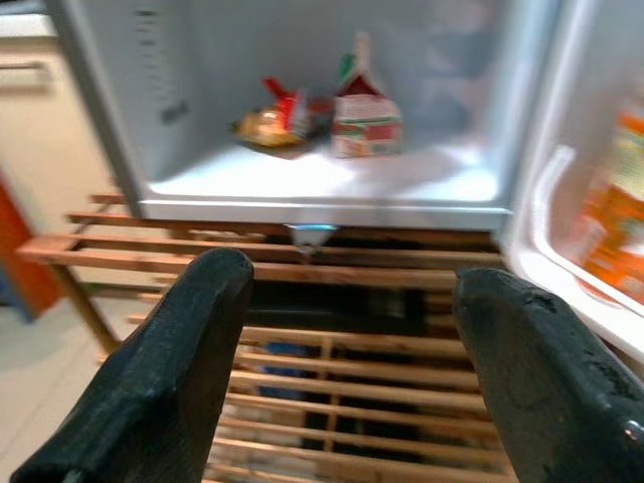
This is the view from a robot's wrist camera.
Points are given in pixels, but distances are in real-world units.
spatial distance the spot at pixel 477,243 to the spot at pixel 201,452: 36.4 centimeters
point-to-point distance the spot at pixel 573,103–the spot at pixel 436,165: 23.3 centimeters
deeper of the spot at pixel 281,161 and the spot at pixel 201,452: the spot at pixel 281,161
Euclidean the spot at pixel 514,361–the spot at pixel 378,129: 39.1 centimeters
